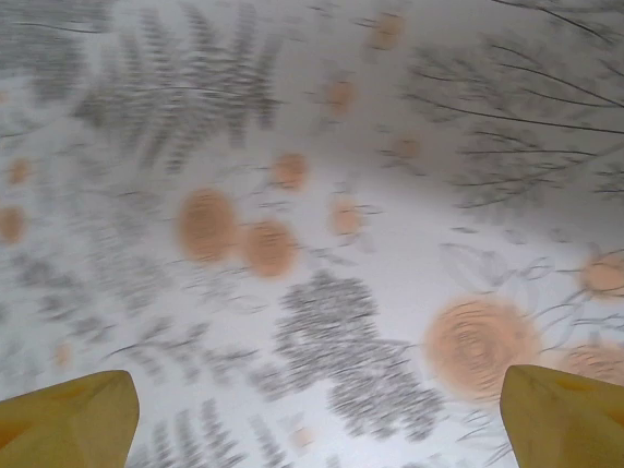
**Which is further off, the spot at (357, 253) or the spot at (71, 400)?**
My answer is the spot at (357, 253).

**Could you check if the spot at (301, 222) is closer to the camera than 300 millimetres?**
yes

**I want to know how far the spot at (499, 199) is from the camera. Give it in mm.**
Looks like 168 millimetres.

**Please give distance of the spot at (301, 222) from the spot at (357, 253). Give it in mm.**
Estimated: 32 millimetres.

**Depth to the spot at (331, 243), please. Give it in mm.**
I'd estimate 199 millimetres.

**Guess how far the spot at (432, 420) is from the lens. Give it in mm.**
About 177 millimetres.

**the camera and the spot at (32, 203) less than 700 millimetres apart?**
yes

